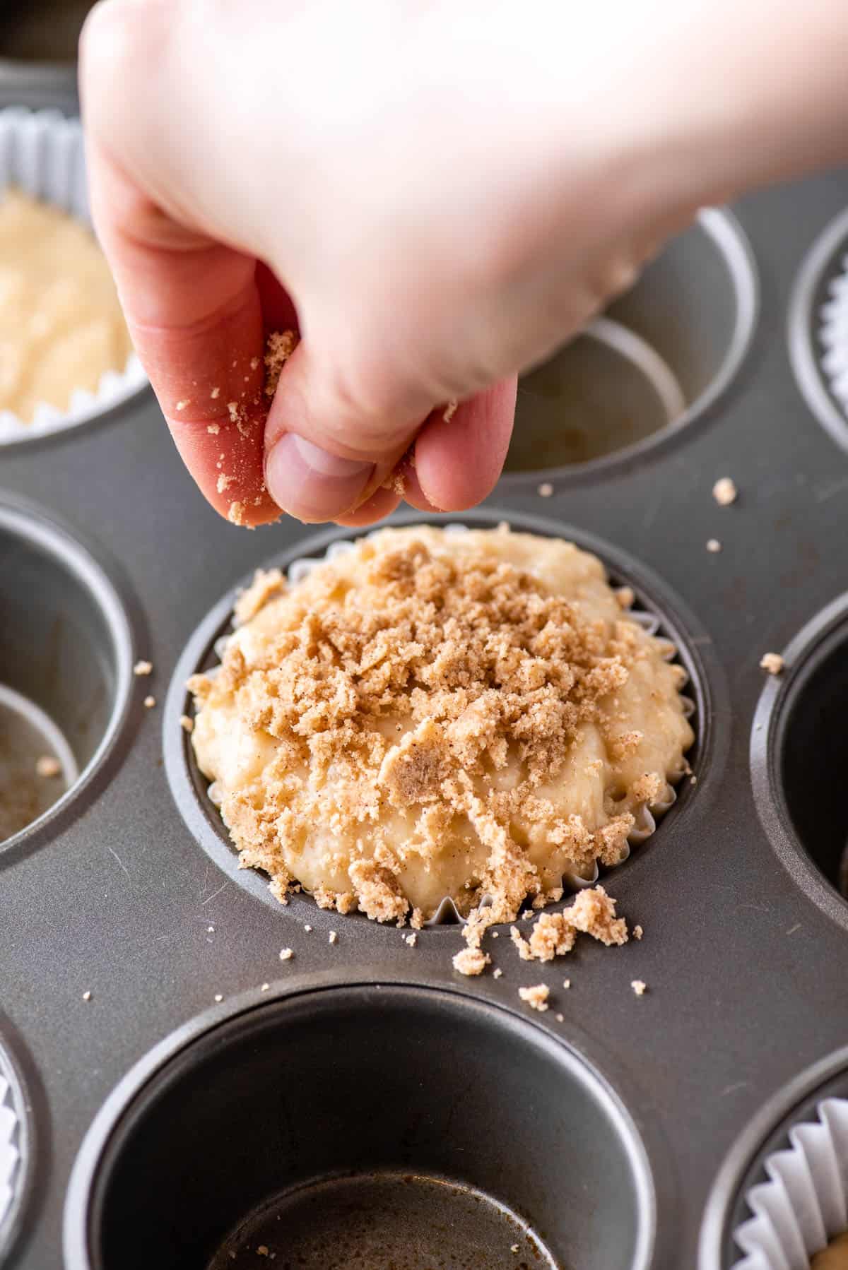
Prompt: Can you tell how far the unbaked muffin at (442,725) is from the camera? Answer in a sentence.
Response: Measured from the camera, the unbaked muffin at (442,725) is 244 mm away.

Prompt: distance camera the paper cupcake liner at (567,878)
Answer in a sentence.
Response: The distance between the lens and the paper cupcake liner at (567,878) is 245 mm.

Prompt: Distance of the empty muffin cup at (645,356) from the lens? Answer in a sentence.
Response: The camera is separated from the empty muffin cup at (645,356) by 347 mm.

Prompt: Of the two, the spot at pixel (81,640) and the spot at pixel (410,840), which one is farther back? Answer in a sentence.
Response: Checking the spot at pixel (81,640) against the spot at pixel (410,840), the farther from the camera turns out to be the spot at pixel (81,640).

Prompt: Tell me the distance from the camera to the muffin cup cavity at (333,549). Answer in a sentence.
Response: The range from the camera to the muffin cup cavity at (333,549) is 279 mm.

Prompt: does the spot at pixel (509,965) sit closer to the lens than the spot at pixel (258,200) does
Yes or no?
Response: no

